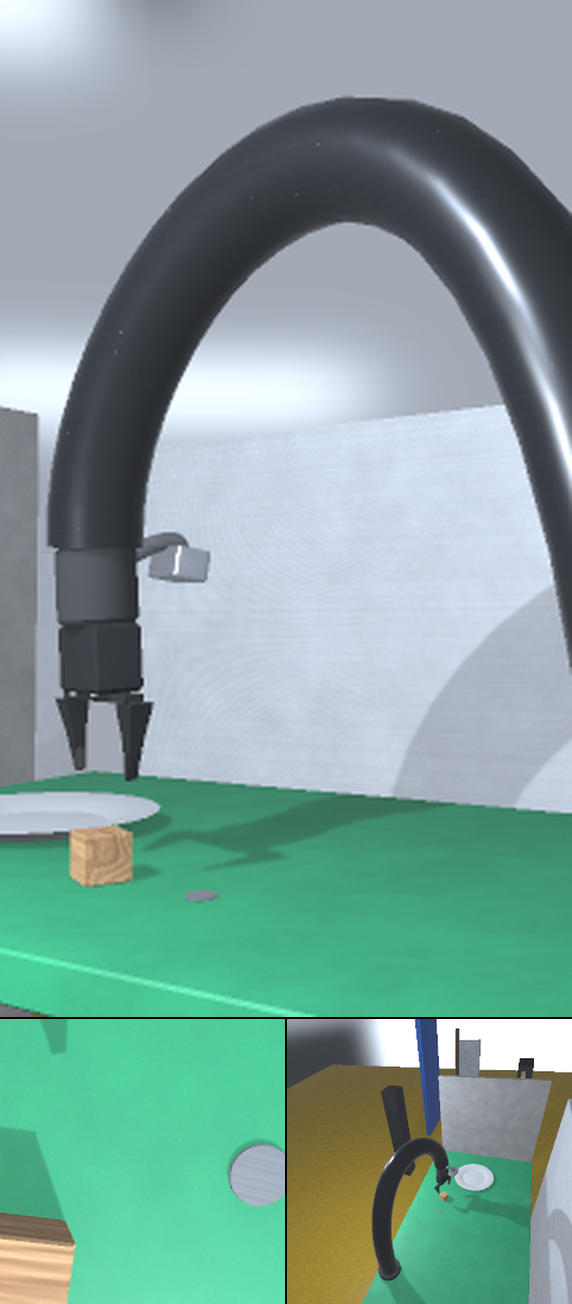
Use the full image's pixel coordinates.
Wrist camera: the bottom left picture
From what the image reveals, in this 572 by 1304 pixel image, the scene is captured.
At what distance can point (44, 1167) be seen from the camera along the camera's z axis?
0.675 feet

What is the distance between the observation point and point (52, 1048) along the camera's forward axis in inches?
7.92

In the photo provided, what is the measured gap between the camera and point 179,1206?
0.715 ft

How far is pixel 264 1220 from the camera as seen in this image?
225mm

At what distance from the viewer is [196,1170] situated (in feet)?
0.713
